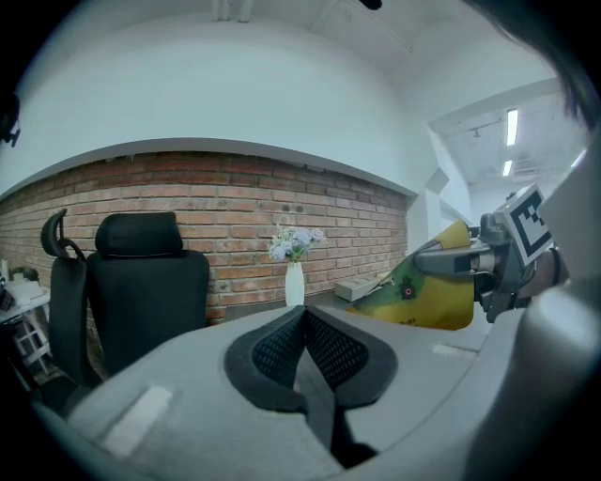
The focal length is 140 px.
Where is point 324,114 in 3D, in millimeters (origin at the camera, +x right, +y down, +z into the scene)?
(110, -649, 598)

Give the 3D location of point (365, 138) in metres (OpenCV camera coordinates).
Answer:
(0.379, -0.606, 0.718)

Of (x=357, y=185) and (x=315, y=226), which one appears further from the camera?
(x=357, y=185)

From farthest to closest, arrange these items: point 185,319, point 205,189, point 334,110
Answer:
point 334,110 > point 205,189 > point 185,319

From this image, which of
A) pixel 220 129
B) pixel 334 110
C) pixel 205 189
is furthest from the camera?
pixel 334 110

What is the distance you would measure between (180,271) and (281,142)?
631 millimetres

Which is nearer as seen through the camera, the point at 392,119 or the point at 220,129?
the point at 220,129

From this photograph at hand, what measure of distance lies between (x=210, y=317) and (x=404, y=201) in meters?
1.61

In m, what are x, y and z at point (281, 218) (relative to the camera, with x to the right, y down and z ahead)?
(-0.104, -0.093, 0.657)

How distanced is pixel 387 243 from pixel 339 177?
62.0cm

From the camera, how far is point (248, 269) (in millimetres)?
594

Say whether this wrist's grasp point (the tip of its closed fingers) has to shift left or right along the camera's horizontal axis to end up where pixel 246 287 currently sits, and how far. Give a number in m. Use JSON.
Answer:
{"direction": "left", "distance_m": 0.261}

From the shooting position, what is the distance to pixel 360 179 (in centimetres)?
87.5

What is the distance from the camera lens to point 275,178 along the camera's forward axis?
2.116ft

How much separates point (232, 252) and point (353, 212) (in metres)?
0.71

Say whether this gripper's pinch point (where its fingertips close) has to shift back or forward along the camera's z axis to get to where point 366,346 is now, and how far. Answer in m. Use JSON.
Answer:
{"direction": "back", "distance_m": 0.052}

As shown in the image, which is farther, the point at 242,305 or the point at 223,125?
the point at 242,305

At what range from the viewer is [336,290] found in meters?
0.69

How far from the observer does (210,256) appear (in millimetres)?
530

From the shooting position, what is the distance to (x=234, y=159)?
562mm

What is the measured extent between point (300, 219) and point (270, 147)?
35.3 cm

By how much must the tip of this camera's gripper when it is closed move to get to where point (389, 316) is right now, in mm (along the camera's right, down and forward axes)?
(117, 61, 63)

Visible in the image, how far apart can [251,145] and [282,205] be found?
29.5 cm

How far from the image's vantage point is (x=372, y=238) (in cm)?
91.5

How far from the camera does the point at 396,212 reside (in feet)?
3.46

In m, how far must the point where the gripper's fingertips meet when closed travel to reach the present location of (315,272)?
0.64

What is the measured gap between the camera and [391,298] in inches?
7.12
